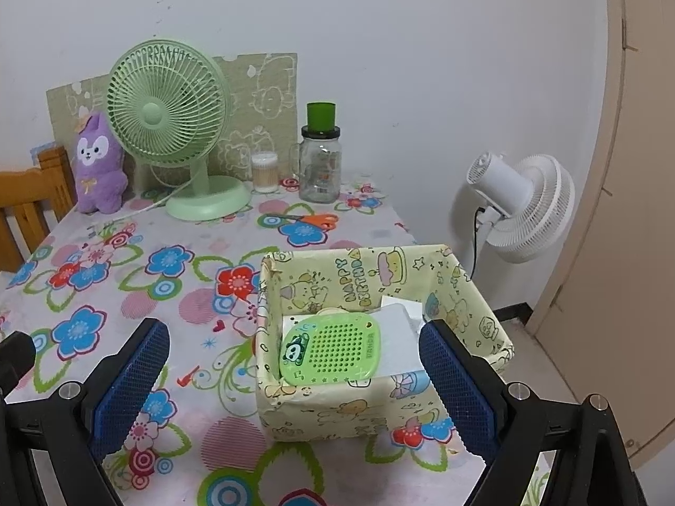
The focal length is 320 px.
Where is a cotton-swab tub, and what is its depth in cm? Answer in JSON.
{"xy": [265, 172], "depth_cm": 64.7}
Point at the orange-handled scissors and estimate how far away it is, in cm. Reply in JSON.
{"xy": [316, 220], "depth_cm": 56.7}
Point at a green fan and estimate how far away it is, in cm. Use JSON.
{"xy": [170, 125], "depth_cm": 44.1}
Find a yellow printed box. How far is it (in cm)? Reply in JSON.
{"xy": [401, 272], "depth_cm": 32.7}
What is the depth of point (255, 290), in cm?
41.6
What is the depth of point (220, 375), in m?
0.303
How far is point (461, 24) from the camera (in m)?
0.577
